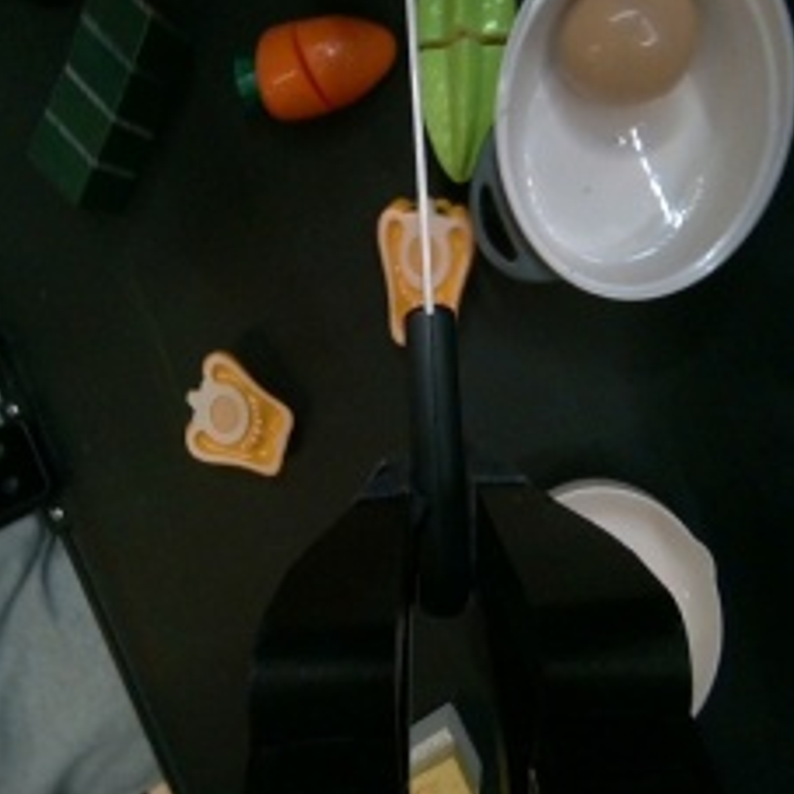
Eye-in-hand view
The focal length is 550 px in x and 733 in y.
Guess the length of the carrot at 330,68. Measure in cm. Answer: It comes to about 7.0 centimeters.
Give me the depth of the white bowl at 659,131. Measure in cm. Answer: It's roughly 27.1 centimeters from the lens.
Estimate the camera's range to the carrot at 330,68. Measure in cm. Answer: It's 27.1 centimeters away.
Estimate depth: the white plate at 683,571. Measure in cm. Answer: 26.7 centimeters from the camera.
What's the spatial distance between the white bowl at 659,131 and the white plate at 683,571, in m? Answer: Somewhere around 0.164 meters.
